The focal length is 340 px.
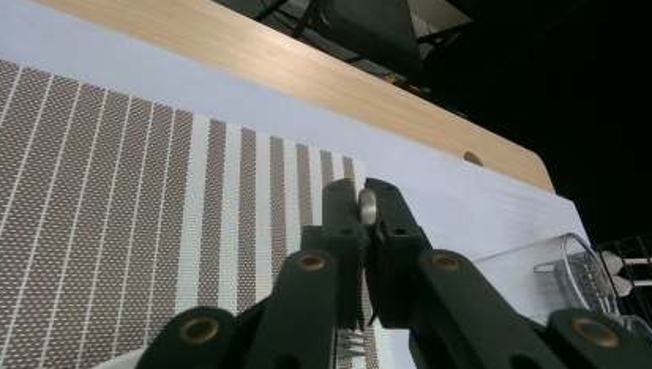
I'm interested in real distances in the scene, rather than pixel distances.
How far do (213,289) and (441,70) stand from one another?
1.67 metres

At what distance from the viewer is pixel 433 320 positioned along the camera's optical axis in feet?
0.21

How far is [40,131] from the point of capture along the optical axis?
176 millimetres

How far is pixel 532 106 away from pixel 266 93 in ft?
4.54

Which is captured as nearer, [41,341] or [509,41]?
[41,341]

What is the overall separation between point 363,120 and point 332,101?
1.64 inches

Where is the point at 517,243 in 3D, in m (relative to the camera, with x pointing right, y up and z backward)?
(0.234, -0.073, -0.417)

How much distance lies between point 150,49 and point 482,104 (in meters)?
1.58

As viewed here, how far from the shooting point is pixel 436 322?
0.06 metres

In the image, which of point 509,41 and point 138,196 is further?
point 509,41

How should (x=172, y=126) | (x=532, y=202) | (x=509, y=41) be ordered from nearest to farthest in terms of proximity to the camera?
1. (x=172, y=126)
2. (x=532, y=202)
3. (x=509, y=41)

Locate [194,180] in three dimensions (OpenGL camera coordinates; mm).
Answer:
(-82, 2, -213)

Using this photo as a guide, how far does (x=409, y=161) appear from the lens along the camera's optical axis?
13.99 inches

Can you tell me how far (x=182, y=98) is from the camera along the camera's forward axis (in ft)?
0.76

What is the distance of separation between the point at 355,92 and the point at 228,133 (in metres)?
0.19

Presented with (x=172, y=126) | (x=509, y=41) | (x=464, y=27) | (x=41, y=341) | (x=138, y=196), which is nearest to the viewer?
(x=41, y=341)

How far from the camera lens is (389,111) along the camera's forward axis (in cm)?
40.6

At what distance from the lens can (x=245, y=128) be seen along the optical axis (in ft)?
0.82

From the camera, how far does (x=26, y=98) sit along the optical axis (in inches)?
7.01

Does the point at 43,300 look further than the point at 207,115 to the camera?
No

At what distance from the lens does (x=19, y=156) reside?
0.17 metres

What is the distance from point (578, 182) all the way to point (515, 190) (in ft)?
2.94

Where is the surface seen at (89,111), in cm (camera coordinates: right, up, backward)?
(-13.5, 4.2, -19.3)
